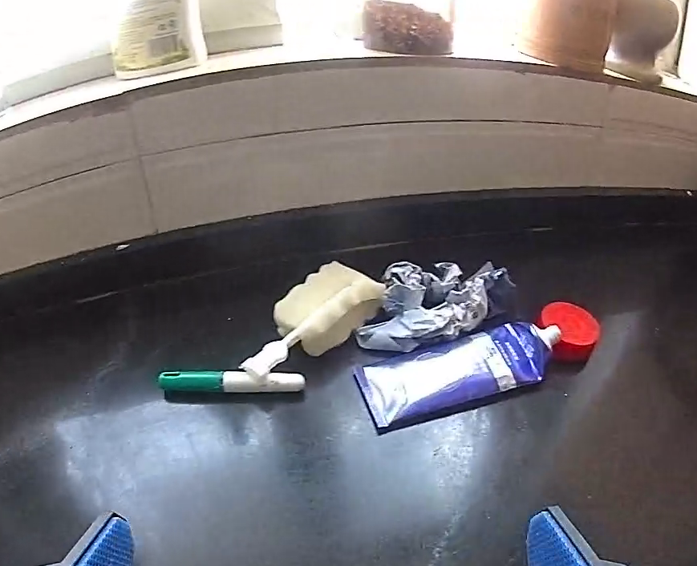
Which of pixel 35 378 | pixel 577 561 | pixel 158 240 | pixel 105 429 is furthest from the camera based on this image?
pixel 158 240

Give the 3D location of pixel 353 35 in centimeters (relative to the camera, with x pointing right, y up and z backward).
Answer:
(0.6, 21.7, -39.2)

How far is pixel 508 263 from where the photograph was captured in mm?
442

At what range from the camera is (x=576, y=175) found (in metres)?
0.49

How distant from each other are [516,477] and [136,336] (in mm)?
293

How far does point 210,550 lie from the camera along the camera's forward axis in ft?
0.74

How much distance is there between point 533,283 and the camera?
418 millimetres

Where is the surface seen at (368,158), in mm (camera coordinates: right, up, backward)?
(18, 110, -423)

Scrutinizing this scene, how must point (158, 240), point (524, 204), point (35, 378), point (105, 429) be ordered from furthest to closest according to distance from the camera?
point (524, 204), point (158, 240), point (35, 378), point (105, 429)

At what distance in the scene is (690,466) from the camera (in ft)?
0.86

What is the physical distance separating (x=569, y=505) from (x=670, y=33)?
19.12 inches

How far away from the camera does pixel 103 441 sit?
0.28 m

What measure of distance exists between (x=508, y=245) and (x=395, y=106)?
173 millimetres

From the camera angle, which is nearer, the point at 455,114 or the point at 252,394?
the point at 252,394

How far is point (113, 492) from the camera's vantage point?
25.1 cm

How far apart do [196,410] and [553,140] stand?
41.0 centimetres

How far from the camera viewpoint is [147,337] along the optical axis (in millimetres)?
359

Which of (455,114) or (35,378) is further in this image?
(455,114)

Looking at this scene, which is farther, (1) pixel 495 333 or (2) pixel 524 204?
(2) pixel 524 204

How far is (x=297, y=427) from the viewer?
0.964 feet

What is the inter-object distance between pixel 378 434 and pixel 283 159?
23.8cm

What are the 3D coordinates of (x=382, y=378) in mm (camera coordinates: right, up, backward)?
(22, -62, -319)

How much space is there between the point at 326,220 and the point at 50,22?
320 mm
